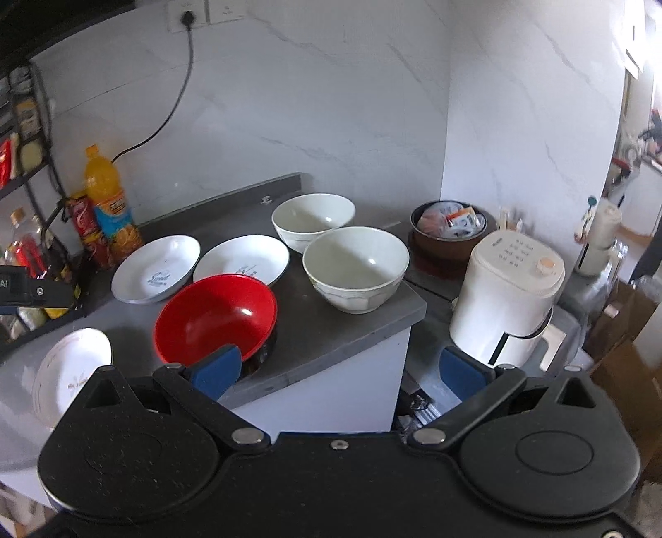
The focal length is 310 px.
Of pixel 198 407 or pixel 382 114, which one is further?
pixel 382 114

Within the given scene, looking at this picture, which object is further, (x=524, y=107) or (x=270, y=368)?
(x=524, y=107)

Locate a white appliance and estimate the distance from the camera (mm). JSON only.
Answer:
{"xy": [509, 298], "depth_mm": 506}

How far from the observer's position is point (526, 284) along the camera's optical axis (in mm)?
483

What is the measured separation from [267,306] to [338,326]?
11.1cm

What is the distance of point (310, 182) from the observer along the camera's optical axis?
826mm

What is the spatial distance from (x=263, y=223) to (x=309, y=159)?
0.24m

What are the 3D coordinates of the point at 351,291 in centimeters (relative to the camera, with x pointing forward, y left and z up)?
(38.7, -1.3, -2.2)

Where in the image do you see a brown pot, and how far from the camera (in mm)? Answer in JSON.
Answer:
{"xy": [451, 232], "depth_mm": 829}

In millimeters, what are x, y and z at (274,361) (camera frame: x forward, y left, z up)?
(396, 89, -118)

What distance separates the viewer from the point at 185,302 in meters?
0.39

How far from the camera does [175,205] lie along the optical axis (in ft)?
2.18

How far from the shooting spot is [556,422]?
5.2 centimetres

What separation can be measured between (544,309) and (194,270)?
661mm

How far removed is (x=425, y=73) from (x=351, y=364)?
0.87 metres

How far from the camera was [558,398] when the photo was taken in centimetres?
6.3

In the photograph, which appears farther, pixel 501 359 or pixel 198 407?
pixel 501 359

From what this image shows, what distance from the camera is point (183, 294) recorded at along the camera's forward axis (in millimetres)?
392

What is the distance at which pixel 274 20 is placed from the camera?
519 mm
